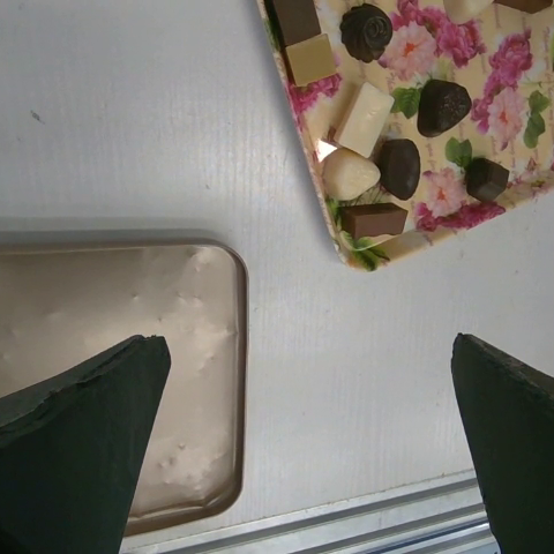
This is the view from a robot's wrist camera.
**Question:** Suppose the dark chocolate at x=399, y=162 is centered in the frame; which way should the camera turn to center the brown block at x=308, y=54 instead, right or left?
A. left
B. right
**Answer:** A

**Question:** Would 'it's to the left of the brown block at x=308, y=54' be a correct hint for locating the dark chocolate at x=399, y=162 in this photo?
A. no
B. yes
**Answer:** A

